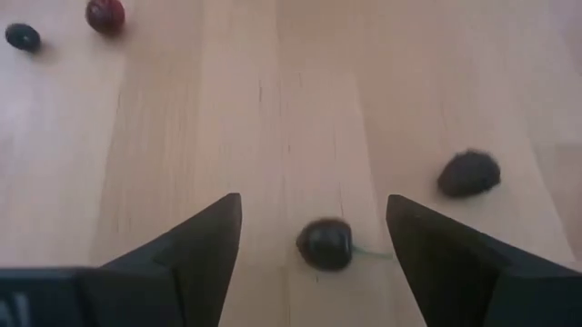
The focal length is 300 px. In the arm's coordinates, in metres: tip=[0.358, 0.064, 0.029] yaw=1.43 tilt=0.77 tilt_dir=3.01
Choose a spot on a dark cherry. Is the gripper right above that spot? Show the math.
Dark cherry: pixel (325, 244)
Where the gripper would land: (314, 232)
Error right in the picture ≈ 0.005 m
Error up in the picture ≈ -0.006 m
Picture right, in the arm's axes = (cos(yaw), sin(yaw)) = (cos(1.43), sin(1.43)) = (0.140, 0.990)
Picture up, in the arm's axes = (-sin(yaw), cos(yaw)) = (-0.990, 0.140)
Move = error right × picture right + error up × picture up = 0.005 × (0.140, 0.990) + (-0.006) × (-0.990, 0.140) = (0.007, 0.004) m
Target = tip + move = (0.358, 0.064) + (0.007, 0.004) = (0.365, 0.068) m
Distance to move = √(0.007² + 0.004²) = 0.008 m
Lined up (within 0.02 m)? 0.008 < 0.02, so yes
